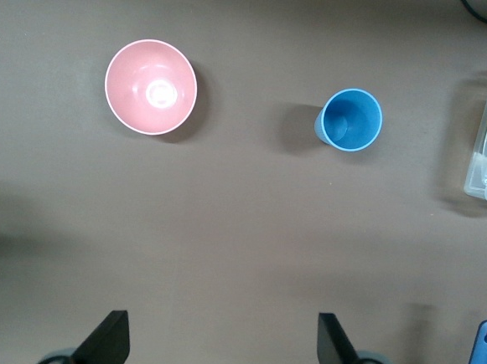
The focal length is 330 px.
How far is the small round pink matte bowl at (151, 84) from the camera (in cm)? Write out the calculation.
True size ≈ 13.6 cm
Opposite edges: (150, 39), (150, 134)
Apparent size = 134 - 39 = 95 px
Distance from the camera = focal length * true size / apparent size = 330 * 13.6 / 95 = 47.2 cm
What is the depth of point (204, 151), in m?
0.55
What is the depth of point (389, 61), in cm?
52.9
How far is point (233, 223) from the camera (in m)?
0.56
